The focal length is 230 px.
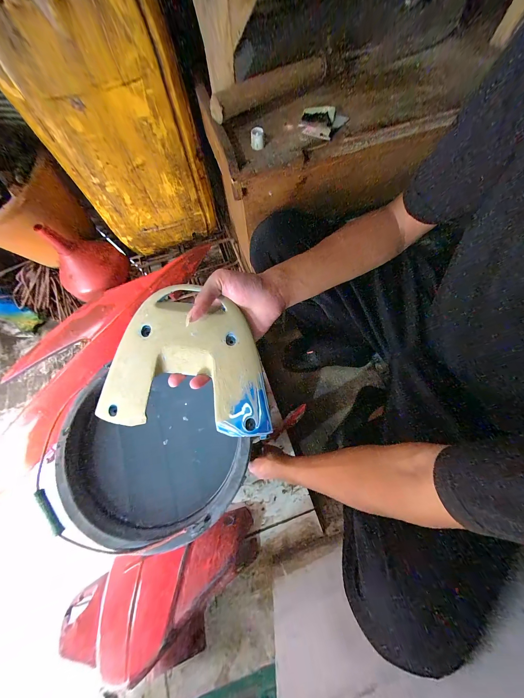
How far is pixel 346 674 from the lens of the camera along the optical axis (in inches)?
9.88

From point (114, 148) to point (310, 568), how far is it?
80.0 centimetres

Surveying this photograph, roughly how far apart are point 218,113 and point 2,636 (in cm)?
117.9

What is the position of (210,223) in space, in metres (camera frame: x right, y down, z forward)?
(-0.121, -0.293, 0.542)

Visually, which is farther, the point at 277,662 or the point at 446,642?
the point at 277,662

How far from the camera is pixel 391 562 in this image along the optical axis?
29.5cm

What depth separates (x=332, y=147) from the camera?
0.322 m

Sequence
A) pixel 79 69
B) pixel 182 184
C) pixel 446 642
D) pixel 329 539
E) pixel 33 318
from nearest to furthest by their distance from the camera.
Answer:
pixel 446 642, pixel 79 69, pixel 182 184, pixel 329 539, pixel 33 318

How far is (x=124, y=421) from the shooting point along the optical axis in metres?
0.273

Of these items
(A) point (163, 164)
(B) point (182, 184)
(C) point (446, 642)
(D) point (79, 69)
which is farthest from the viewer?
(B) point (182, 184)

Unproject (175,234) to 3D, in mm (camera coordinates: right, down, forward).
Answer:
(-193, -254, 517)

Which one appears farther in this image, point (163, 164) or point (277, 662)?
point (163, 164)

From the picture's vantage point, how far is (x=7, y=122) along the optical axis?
38.9 cm

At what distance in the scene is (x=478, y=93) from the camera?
352mm

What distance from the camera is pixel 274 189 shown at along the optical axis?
0.349 metres

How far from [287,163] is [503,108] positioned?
369 mm

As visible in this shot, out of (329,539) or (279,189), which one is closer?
(279,189)

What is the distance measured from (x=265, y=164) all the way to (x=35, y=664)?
109.5cm

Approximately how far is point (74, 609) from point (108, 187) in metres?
0.822

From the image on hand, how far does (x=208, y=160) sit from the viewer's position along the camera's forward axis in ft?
1.485

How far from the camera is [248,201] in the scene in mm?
360

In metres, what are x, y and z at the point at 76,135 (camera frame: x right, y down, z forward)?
(-0.258, -0.297, 0.322)

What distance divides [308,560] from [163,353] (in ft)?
1.715
